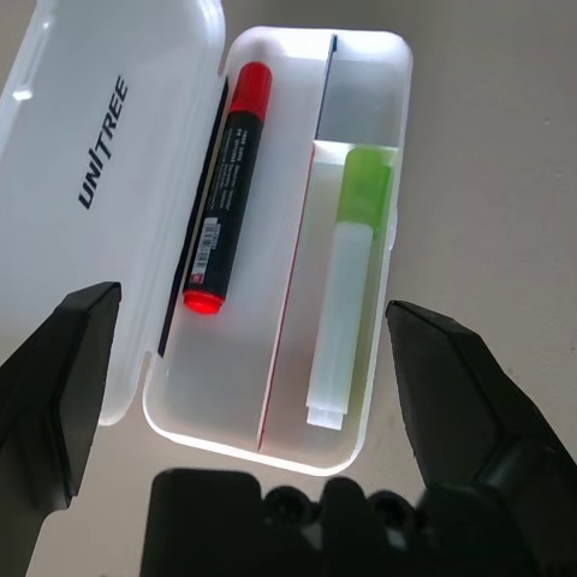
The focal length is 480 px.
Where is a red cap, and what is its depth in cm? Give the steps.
Position in the image: (253, 84)
Endpoints: (236, 85), (268, 93)
Apparent size = √((268 - 236)² + (93 - 85)²) = 33 px
Physical size ≈ 1.6 cm
Distance = focal length · physical size / apparent size = 480 · 1.6 / 33 = 23.3 cm
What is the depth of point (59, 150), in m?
0.156
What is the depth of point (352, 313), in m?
0.177
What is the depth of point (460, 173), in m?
0.211
